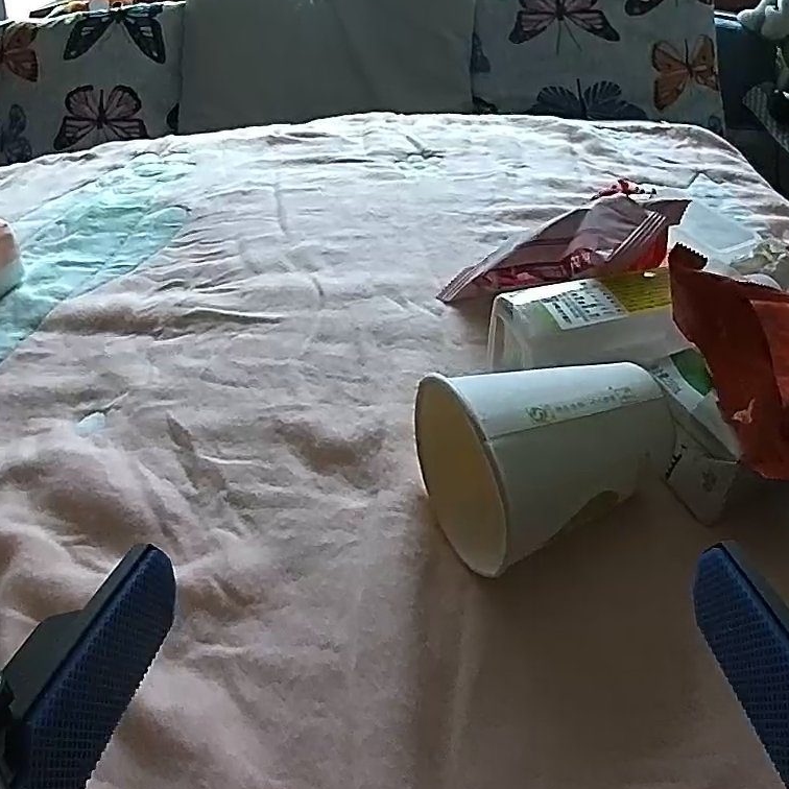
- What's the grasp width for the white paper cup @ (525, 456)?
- 0.060 m
